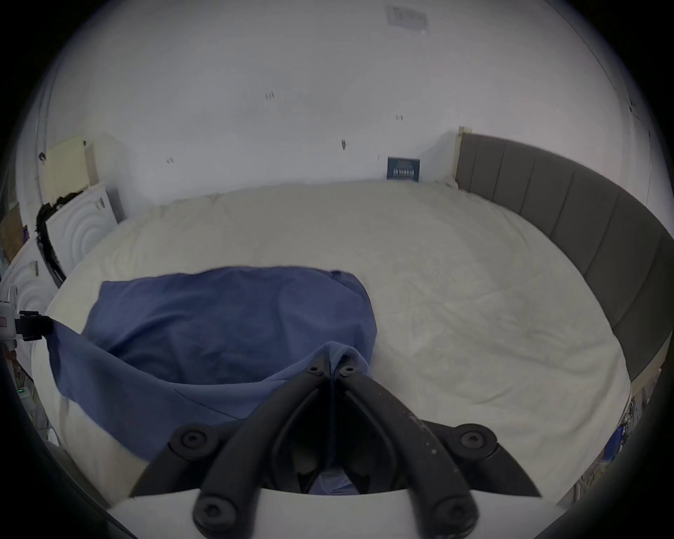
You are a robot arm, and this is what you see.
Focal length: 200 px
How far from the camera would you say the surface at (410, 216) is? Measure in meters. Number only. 0.506
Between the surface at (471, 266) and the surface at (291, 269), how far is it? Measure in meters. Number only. 0.328
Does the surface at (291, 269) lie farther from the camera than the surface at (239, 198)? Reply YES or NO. NO
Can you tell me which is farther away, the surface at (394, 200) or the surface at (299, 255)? surface at (394, 200)
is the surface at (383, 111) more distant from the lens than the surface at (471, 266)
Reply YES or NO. YES
